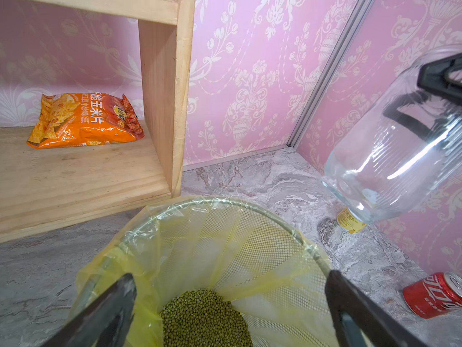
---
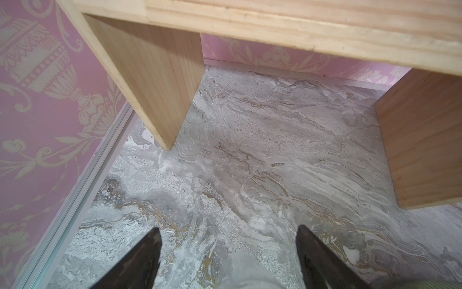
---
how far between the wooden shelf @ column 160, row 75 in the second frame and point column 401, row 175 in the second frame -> 0.383 metres
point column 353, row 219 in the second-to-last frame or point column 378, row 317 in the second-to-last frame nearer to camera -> Point column 378, row 317 in the second-to-last frame
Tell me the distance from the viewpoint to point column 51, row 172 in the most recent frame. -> 0.261 metres
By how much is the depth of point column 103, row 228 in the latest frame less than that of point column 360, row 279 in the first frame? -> 0.282 metres
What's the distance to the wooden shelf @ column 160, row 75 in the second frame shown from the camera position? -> 0.212 metres
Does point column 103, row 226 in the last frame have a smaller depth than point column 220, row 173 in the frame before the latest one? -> Yep
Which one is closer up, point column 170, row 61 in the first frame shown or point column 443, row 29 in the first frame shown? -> Point column 170, row 61 in the first frame shown
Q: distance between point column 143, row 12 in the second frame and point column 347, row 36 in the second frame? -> 0.117 metres
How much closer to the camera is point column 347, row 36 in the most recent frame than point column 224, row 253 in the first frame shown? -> 0.209 metres
